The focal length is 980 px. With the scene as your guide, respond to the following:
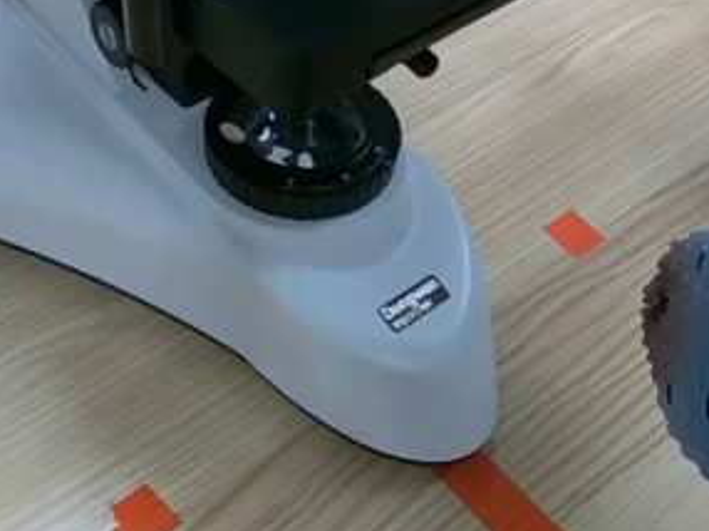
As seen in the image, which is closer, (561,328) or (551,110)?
(561,328)

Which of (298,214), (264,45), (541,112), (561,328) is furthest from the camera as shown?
(541,112)

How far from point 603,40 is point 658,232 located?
12.9 cm

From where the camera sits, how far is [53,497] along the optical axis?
1.042ft

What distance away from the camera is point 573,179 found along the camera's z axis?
442 millimetres

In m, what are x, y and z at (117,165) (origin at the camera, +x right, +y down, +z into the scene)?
(-0.084, -0.035, 0.338)

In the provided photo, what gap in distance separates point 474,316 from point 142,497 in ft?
0.414

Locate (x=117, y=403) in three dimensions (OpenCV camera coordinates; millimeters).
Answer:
(-85, 50, 343)

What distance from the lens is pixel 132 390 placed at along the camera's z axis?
34.7cm

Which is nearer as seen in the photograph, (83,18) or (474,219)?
(83,18)

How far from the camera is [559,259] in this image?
412 mm

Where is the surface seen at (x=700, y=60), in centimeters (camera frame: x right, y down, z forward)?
(17.0, -10.1, 50.7)

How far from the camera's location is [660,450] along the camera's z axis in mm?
358

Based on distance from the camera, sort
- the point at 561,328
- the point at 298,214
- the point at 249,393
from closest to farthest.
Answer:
1. the point at 298,214
2. the point at 249,393
3. the point at 561,328

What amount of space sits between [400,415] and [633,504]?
91 mm

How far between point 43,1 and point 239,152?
0.324ft

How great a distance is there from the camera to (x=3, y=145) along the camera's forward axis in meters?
0.348

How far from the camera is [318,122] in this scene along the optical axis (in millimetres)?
311

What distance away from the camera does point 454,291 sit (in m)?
0.323

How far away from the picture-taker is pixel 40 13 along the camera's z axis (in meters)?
0.345

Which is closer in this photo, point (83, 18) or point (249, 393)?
point (83, 18)

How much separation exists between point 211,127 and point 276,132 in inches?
0.90

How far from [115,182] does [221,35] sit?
5.23 inches
